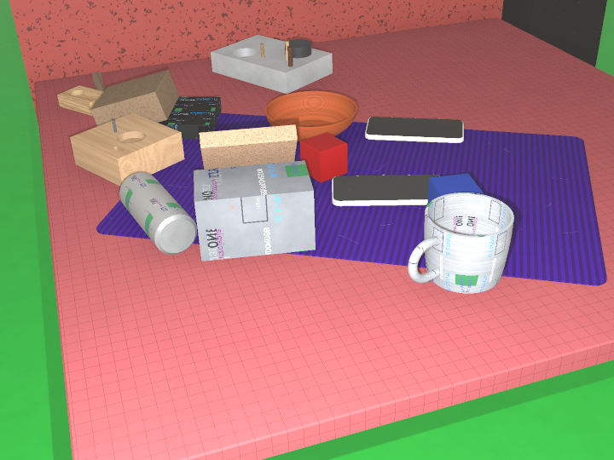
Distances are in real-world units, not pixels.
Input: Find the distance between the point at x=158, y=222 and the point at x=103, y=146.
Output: 244 mm.
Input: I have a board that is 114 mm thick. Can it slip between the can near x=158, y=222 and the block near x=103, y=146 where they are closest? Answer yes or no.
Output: No.
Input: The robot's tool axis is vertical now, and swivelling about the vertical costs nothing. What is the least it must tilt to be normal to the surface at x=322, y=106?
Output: 49 deg.
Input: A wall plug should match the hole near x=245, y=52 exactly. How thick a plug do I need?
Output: 52 mm.
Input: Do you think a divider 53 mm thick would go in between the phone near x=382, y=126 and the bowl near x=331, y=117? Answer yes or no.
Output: No.
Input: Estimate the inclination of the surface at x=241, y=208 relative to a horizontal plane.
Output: 90 deg.
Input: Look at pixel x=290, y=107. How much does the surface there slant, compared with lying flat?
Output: 51 deg.
